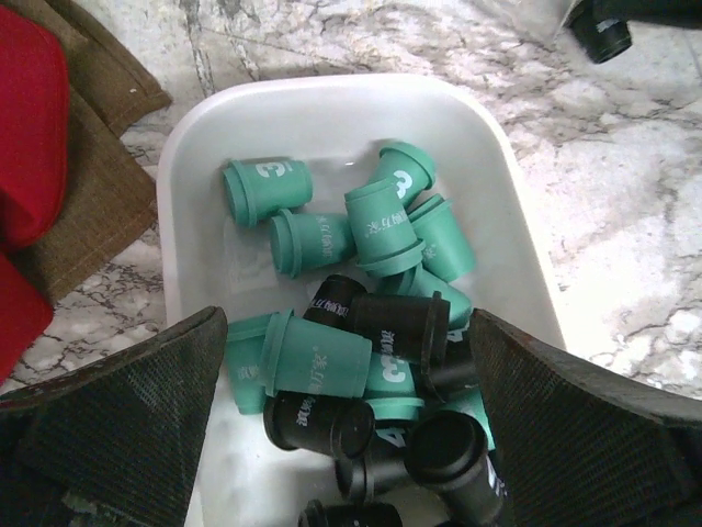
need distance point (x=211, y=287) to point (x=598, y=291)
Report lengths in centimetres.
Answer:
about 23.0 cm
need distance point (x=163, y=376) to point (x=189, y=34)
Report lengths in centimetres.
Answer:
about 25.4 cm
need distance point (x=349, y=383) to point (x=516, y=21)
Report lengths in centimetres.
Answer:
about 30.1 cm
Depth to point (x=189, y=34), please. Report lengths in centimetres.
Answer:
about 27.5 cm
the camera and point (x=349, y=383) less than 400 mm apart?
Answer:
yes
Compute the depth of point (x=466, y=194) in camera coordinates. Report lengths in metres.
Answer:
about 0.237 m
